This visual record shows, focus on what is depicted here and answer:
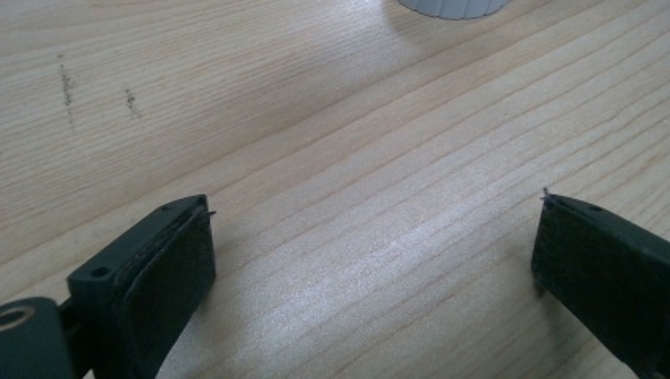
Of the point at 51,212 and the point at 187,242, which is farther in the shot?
the point at 51,212

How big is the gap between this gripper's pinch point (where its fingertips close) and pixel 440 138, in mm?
36

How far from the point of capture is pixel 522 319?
90mm

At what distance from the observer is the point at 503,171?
111mm

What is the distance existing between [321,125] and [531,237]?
0.07 m

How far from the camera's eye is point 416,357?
8.7 cm

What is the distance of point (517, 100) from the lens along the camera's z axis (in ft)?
0.41

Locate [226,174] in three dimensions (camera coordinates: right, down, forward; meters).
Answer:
(-0.035, -0.005, 0.111)

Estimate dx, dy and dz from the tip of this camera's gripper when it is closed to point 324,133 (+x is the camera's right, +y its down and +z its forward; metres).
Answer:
(-0.013, -0.027, 0.004)

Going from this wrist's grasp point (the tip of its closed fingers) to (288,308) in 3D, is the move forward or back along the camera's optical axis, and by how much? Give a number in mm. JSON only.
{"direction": "back", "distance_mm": 21}

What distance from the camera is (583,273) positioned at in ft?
0.24

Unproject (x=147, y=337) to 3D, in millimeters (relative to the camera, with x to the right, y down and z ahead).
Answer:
(-34, 26, 61)

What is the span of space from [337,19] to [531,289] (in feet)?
0.41

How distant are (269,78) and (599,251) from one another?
0.11m

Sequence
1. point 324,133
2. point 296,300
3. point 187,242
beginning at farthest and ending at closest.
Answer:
point 324,133
point 296,300
point 187,242

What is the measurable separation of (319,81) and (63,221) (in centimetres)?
9.6

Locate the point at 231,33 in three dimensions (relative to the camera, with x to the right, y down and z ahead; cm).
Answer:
(-4.3, -6.5, 14.1)

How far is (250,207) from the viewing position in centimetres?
10.6

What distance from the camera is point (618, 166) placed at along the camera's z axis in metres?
0.11

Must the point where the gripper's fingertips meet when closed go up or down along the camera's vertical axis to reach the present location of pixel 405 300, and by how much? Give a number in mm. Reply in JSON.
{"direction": "down", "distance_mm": 23}

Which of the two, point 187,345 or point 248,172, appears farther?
point 248,172

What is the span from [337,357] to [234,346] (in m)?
0.03

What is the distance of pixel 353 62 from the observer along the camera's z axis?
5.24 inches

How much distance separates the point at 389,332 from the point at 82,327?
0.07 meters

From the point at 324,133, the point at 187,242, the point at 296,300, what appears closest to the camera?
the point at 187,242

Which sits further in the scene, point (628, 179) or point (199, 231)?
point (628, 179)

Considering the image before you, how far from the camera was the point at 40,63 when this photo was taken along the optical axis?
135 millimetres
